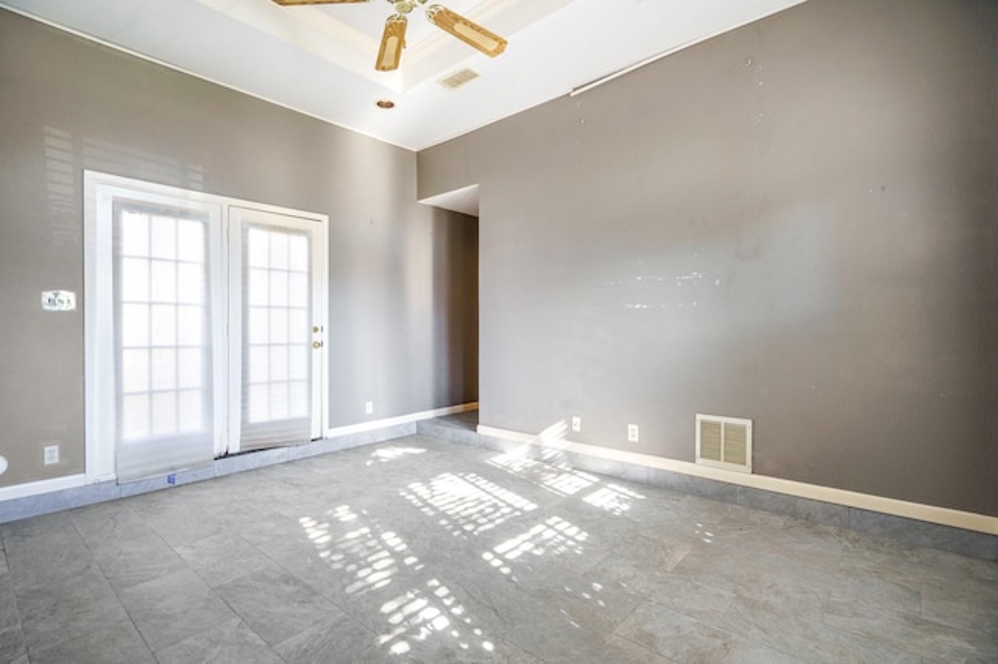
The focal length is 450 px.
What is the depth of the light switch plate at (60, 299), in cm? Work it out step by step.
Edge pixels: (40, 300), (76, 300)
Physical span ≈ 24.1 cm
Apparent span = 76 - 40 = 36 px
Distance from the camera = focal length · physical span / apparent span = 450 · 24.1 / 36 = 301.2 cm
